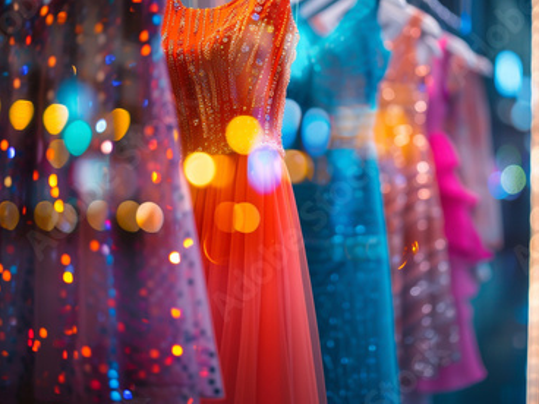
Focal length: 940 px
> What's the depth of the magenta dress located at (456, 236) in this frame?
The estimated depth of the magenta dress located at (456, 236) from the camera is 3.42 meters.
> In this picture, how far from the camera is point (500, 343)?
The distance between the lens and point (500, 343) is 3.45 meters.
> Check which of point (397, 75) and point (46, 95) is farther from the camera.
Between point (397, 75) and point (46, 95), the more distant from the lens is point (397, 75).
> Where along the depth axis is point (507, 106), counting from the camera?
Point (507, 106) appears at a camera distance of 3.29 meters.
